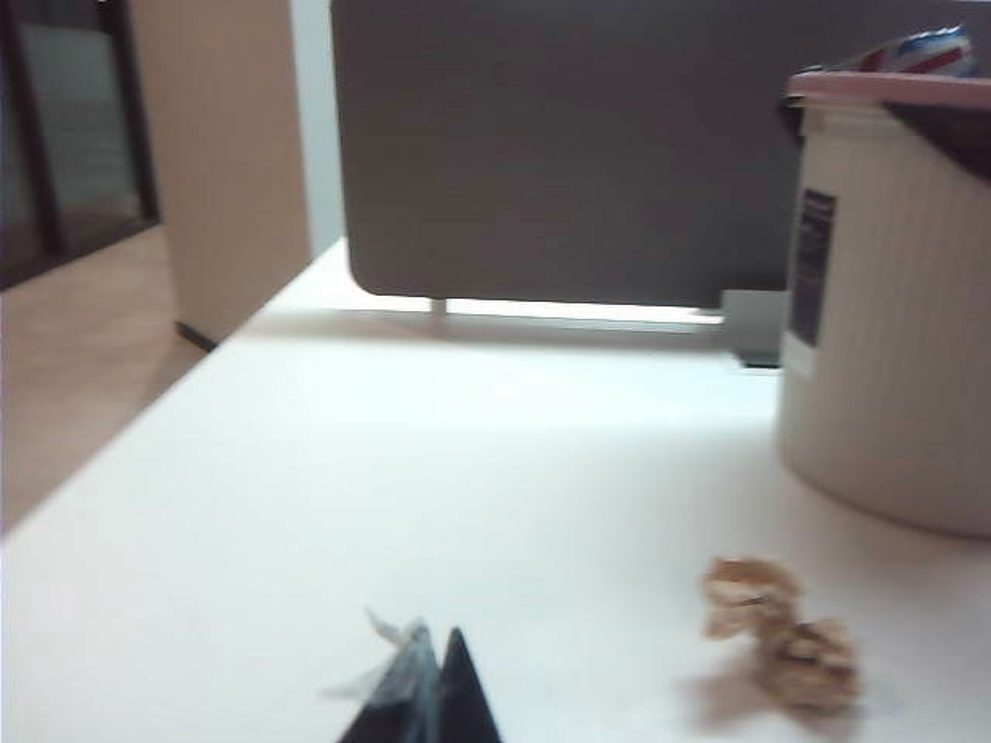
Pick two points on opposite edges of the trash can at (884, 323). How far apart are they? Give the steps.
Real span ≈ 30.5 cm
Endpoints: (884, 45), (884, 517)
Span in the image = 517 − 45 = 472 px
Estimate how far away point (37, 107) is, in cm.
348.0
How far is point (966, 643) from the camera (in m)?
0.350
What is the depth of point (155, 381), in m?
2.454
